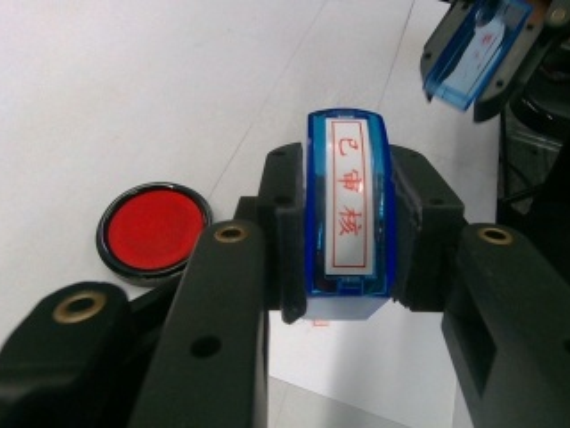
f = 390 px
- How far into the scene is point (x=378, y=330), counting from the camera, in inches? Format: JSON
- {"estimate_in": 8.8}
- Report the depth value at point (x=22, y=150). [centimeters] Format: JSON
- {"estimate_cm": 28.6}
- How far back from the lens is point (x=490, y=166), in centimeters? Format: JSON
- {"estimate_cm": 30.2}
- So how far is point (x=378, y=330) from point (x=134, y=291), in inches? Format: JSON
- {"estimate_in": 5.7}
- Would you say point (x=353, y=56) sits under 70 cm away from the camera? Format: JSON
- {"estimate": true}
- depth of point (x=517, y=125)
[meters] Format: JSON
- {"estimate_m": 1.157}
